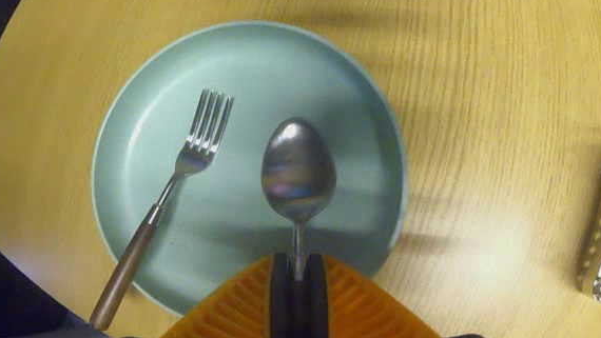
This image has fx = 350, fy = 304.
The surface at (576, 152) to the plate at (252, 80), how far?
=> approx. 21.5 cm
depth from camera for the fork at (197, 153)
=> approx. 21.6 cm
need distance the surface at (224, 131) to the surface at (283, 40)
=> approx. 7.5 cm
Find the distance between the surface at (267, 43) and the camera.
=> approx. 20.2 cm
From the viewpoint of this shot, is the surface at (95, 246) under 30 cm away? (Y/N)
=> Y
